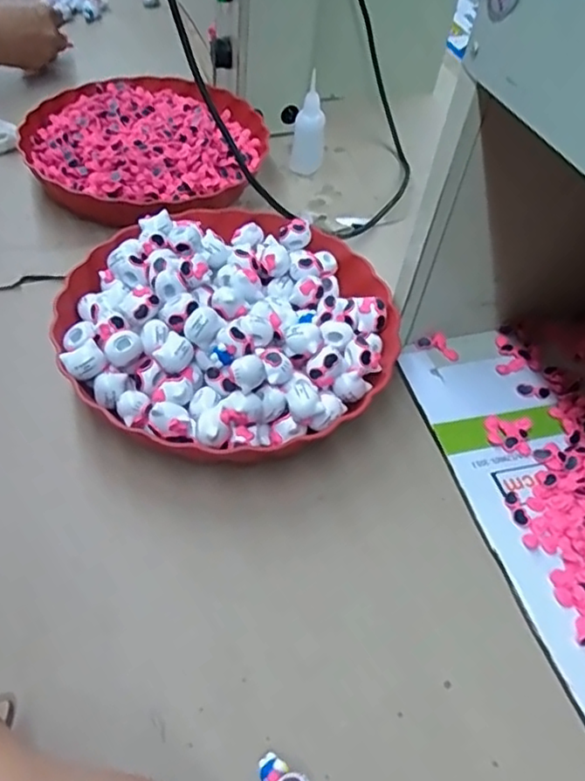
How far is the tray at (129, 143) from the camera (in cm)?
62.8
